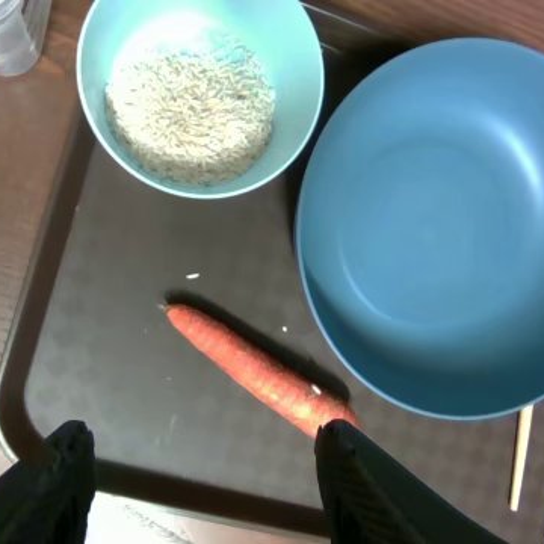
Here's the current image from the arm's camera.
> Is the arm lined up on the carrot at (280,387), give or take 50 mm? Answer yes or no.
no
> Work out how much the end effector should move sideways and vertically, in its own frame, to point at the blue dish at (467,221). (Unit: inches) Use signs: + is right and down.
[6.5, 1.3]
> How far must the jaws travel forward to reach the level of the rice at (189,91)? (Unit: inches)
8.3
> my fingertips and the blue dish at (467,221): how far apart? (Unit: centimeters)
27.6
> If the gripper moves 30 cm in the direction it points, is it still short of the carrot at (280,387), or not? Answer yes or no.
no
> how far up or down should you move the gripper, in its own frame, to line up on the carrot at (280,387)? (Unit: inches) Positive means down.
4.1
